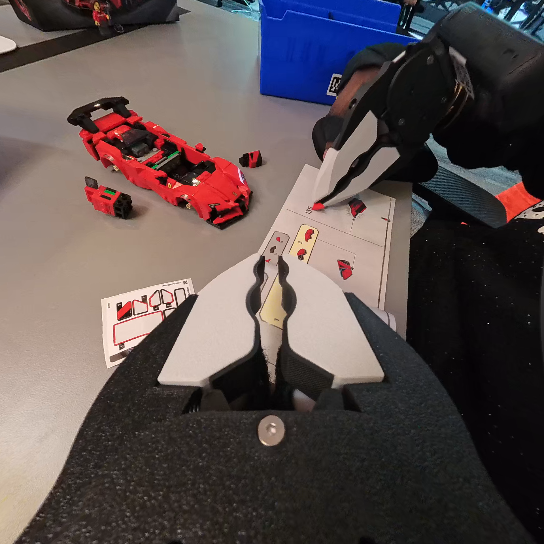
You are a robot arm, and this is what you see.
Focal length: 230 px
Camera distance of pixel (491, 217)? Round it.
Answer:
Depth: 38 cm.
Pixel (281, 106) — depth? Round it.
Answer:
About 38 cm from the camera.
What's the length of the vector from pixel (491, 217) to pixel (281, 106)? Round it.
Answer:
Around 40 cm, point to point.
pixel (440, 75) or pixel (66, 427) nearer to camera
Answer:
It looks like pixel (66, 427) is nearer.
